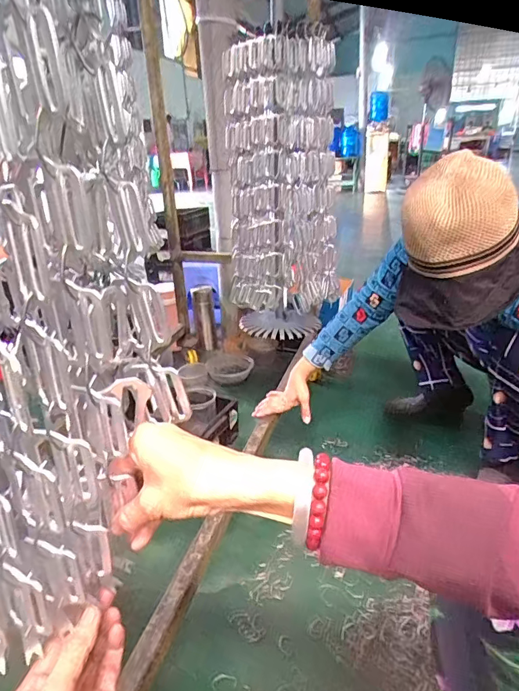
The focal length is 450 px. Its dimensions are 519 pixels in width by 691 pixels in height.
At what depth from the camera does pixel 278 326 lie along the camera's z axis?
1.154m

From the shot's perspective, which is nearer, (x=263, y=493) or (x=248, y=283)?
(x=263, y=493)

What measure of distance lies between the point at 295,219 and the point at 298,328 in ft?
0.912

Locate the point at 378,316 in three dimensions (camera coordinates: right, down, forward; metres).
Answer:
(0.265, -0.064, 1.006)

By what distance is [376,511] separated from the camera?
0.281 metres

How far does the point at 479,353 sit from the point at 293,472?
2.990 feet

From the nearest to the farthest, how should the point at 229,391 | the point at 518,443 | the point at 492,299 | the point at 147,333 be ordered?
the point at 147,333 → the point at 492,299 → the point at 518,443 → the point at 229,391

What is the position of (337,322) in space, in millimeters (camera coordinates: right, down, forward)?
(177, -52, 1034)

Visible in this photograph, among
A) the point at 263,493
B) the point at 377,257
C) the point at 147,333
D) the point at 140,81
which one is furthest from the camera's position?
the point at 377,257

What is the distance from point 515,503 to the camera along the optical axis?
28.0 centimetres

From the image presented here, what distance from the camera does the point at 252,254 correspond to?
1037mm

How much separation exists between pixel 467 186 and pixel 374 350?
40.42 inches

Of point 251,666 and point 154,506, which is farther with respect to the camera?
point 251,666

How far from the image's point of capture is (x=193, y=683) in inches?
26.68

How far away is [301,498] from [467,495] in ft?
0.344

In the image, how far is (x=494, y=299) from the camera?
2.179 ft

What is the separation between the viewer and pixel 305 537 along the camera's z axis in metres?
0.288

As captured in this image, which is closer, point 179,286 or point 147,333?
point 147,333

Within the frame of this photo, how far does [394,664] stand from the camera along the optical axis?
26.67 inches

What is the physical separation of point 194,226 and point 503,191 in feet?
5.655

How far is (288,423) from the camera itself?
1.273 m

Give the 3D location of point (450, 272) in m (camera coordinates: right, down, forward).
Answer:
(0.279, -0.107, 0.659)

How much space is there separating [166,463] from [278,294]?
79.8cm
